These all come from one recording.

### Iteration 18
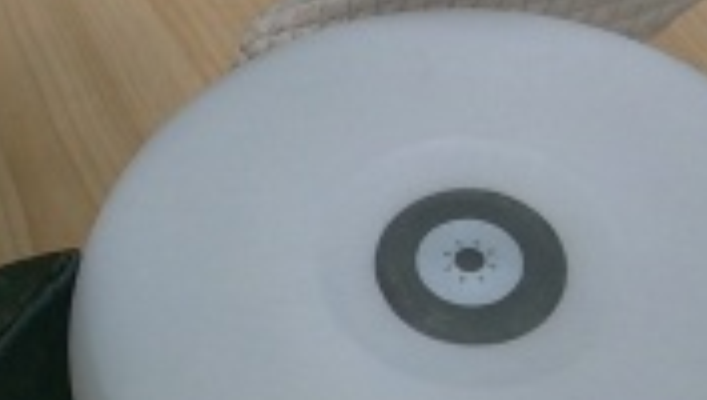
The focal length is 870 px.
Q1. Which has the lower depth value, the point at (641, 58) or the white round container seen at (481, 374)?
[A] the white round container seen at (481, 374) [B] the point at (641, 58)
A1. A


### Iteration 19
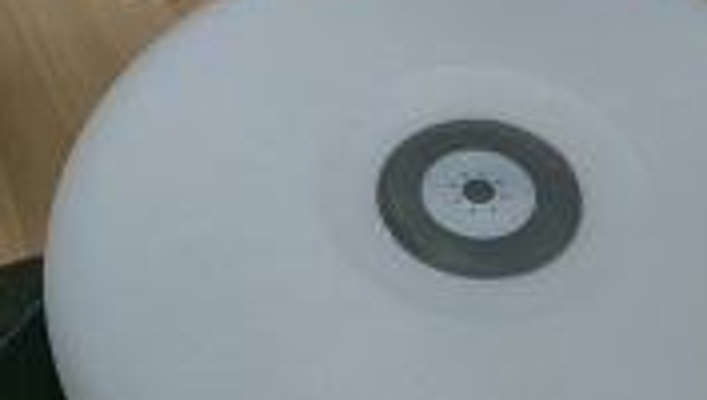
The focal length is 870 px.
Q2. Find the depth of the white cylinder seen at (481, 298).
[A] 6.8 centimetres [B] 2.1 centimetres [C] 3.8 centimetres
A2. A

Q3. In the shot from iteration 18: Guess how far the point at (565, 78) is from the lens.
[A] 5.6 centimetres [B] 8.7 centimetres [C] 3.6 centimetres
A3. B

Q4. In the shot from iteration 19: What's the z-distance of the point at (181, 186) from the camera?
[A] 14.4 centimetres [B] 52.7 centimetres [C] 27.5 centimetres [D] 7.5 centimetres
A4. D

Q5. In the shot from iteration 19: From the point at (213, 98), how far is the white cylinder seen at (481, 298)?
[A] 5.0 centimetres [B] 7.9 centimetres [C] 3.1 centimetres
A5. C

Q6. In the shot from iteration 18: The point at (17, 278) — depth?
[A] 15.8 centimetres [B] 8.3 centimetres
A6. B

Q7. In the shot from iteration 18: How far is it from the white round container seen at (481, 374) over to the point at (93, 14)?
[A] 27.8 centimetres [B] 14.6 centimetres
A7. A

